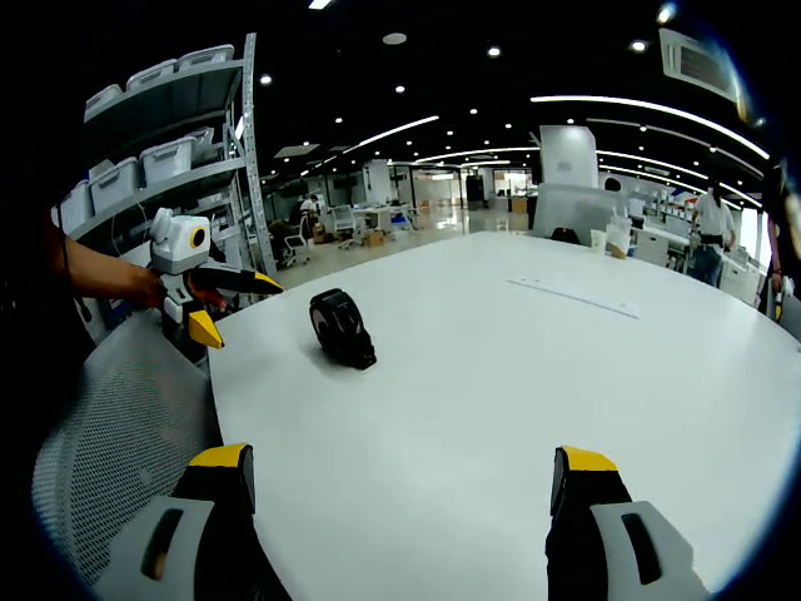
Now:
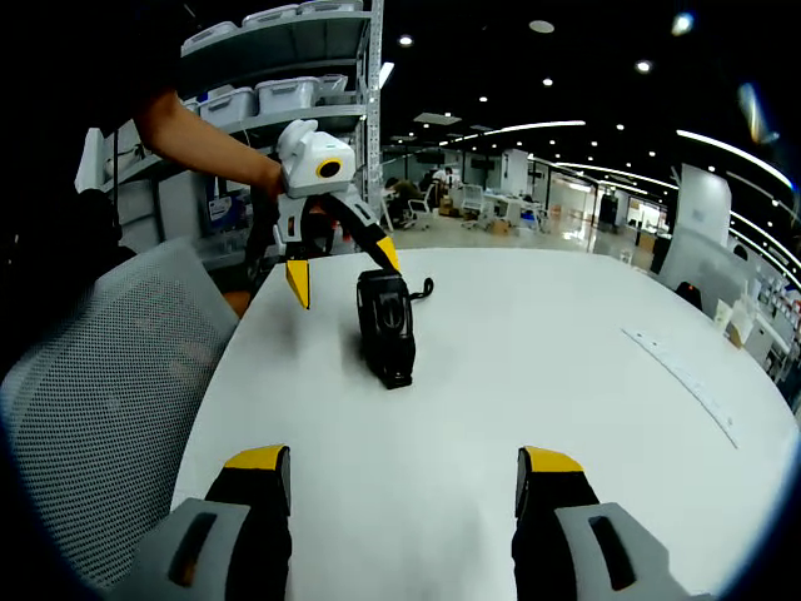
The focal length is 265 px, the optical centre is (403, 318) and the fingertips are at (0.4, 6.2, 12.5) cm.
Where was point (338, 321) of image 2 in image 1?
[297, 345]
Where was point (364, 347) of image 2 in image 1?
[333, 349]
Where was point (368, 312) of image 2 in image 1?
[330, 321]
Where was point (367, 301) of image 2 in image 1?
[327, 314]
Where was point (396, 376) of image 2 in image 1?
[365, 358]
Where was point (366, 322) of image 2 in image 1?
[326, 332]
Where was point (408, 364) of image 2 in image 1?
[370, 347]
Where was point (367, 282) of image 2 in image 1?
[321, 302]
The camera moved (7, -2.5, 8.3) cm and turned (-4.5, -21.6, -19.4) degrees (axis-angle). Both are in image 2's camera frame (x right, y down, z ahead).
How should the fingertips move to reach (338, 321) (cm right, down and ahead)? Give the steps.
In image 1: (297, 345)
Lens distortion: too large to triangulate
Depth by eye ≈ 33.0 cm
Right of the camera ≈ -8.3 cm
Down from the camera ≈ 0.4 cm
From the fingertips = (right, down, depth) - fingertips = (-8.3, 0.4, 33.0) - (0.4, 6.2, 12.5) = (-8.7, -5.8, 20.5) cm
Would the fingertips close on that exact spot? no
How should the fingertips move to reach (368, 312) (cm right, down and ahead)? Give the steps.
In image 1: (330, 321)
Lens distortion: small
Corrected for the turn = (330, 321) rotated by (4.5, 21.6, 19.4) degrees = (436, 293)
Shift in x = 436 - 368 = 68 px
Pixels from centre = 436 - 403 = 33 px
Depth = (focal length · move right - pixels from centre · move ahead) / shift = (265 · 7 - 33 · 8.3) / 68 = (1855 - 273.9) / 68 = 1581.1 / 68 = 23.3 cm
Right of the camera = (x - centre x) · depth / focal length = (368 - 403) · 23.3 / 265 = -3.1 cm
Down from the camera = (y - centre y) · depth / focal length = (312 - 318) · 23.3 / 265 = -0.5 cm
From the fingertips = (right, down, depth) - fingertips = (-3.1, -0.5, 23.3) - (0.4, 6.2, 12.5) = (-3.5, -6.7, 10.8) cm
Would the fingertips close on that exact spot? no
